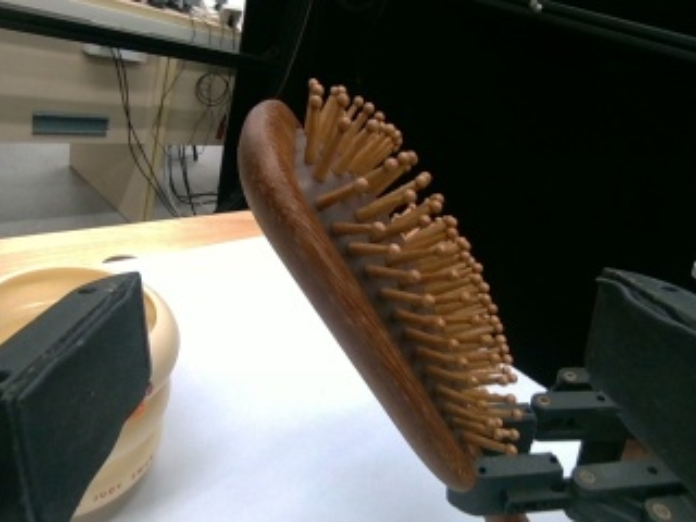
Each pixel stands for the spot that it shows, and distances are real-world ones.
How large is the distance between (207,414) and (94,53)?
131.1cm

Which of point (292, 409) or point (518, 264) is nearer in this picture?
point (292, 409)

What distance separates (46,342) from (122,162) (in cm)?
178.6

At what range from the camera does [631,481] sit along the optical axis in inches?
6.63

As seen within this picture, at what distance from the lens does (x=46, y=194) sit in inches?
65.70

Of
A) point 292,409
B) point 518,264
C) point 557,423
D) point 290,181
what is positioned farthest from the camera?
point 518,264

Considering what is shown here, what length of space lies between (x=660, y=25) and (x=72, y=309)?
3.870 feet

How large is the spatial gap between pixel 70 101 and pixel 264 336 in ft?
4.110

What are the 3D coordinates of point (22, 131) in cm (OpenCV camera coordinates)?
(-90.6, -36.1, 125.3)

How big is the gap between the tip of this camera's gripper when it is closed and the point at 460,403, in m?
0.051

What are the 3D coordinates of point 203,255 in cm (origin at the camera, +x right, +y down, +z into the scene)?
(-15.4, -0.6, 49.3)

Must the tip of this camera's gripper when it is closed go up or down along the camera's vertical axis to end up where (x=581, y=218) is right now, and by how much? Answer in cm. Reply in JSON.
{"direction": "up", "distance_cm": 10.5}

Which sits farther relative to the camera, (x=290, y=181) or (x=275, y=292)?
(x=275, y=292)

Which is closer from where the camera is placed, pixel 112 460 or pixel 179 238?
pixel 112 460

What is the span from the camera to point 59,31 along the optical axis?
915mm

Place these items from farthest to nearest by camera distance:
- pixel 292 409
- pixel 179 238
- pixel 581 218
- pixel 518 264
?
pixel 518 264, pixel 581 218, pixel 179 238, pixel 292 409

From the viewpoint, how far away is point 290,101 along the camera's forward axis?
140.7cm

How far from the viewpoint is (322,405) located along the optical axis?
360 mm

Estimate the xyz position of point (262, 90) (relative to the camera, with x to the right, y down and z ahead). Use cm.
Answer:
(-25.4, -50.4, 137.7)

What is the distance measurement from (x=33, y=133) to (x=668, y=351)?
1.569m

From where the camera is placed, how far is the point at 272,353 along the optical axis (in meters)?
0.394

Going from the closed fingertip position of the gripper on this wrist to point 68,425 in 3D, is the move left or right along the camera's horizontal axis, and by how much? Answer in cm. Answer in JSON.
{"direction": "left", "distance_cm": 4.2}

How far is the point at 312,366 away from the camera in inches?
15.60

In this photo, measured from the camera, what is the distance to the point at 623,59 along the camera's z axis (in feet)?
3.253

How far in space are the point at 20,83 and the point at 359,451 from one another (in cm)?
135.3

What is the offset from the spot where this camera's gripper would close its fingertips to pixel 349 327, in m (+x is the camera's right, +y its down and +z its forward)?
(-0.002, 0.008, -0.004)

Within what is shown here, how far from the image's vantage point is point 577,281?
114.8 cm
